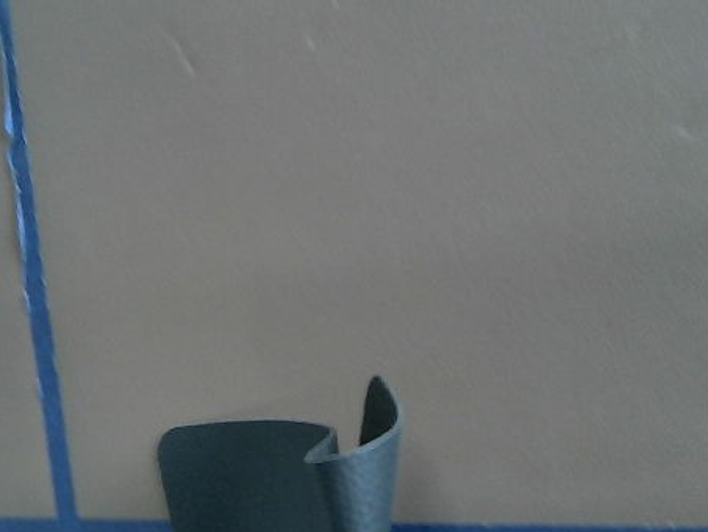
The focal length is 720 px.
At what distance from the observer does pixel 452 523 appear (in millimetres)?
216

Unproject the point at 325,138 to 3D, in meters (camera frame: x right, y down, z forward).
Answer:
(-0.009, -0.039, 0.224)

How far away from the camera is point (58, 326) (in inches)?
10.18

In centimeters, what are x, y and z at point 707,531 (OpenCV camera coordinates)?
(9.3, 7.0, 19.6)

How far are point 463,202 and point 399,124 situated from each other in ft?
0.099

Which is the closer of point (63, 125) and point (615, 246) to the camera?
point (615, 246)

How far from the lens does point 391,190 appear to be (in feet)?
0.717

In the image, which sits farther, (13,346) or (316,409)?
(13,346)

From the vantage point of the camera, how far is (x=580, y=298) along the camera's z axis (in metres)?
0.203

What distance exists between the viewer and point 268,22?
0.228 metres

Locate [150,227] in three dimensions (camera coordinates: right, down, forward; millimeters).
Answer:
(-70, -13, 245)

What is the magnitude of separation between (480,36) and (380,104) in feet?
0.111

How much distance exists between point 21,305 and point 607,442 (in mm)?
206

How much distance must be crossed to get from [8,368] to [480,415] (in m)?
0.176

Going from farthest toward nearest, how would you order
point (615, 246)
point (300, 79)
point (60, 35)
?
point (60, 35) > point (300, 79) > point (615, 246)

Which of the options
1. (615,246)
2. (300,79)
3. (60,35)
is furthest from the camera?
(60,35)

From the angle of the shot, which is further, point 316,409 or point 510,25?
point 316,409

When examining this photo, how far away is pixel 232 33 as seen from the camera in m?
0.232

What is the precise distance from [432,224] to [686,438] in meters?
0.089

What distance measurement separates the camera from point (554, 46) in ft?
0.666

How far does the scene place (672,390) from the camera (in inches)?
7.77

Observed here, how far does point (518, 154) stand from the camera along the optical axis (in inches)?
8.15

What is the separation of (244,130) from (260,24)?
34mm
